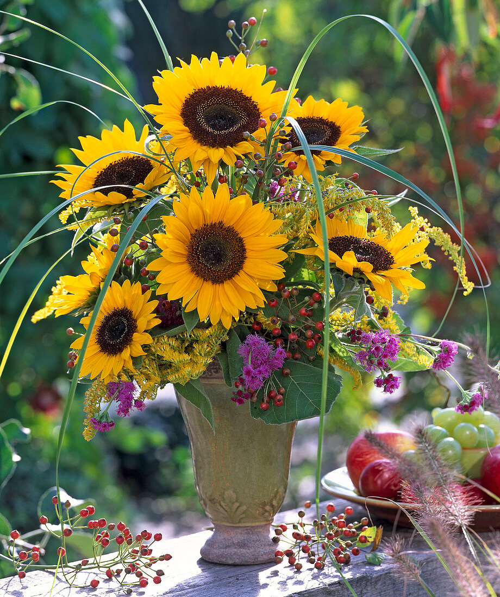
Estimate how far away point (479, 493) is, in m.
2.392
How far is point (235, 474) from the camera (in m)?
2.287
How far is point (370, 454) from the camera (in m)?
2.451
